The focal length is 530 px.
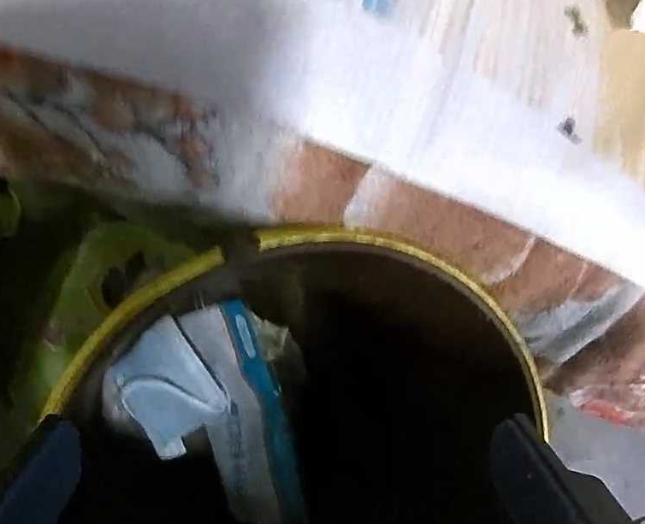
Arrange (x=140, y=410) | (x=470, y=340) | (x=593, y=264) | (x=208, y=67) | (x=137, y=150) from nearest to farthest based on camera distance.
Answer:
(x=208, y=67) < (x=137, y=150) < (x=593, y=264) < (x=470, y=340) < (x=140, y=410)

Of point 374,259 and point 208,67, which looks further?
point 374,259

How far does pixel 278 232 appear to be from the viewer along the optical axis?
0.192 metres

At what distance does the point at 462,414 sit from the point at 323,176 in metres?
0.186

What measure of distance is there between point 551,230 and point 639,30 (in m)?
0.130

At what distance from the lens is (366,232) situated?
0.200 meters

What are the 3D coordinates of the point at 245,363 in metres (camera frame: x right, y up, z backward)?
(-0.055, -0.073, -0.371)

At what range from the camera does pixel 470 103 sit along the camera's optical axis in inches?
6.58

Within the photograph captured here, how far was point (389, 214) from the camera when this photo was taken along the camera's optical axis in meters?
0.188

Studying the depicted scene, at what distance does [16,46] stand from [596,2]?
23.8cm

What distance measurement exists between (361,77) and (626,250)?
0.478 ft

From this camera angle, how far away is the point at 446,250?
0.207 meters

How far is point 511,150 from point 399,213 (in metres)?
0.047

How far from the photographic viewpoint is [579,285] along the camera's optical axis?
219 mm

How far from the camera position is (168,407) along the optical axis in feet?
1.207

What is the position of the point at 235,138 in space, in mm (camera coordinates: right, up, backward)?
(-26, 37, -153)

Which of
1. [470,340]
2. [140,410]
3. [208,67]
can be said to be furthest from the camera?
[140,410]

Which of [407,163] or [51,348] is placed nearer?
[407,163]

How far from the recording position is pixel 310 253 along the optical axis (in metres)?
0.202

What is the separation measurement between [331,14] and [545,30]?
0.312ft

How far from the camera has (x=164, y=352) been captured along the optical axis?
15.07 inches

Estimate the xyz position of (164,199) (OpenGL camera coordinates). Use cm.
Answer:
(-5.8, 2.3, -18.8)

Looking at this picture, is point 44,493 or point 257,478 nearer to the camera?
point 44,493
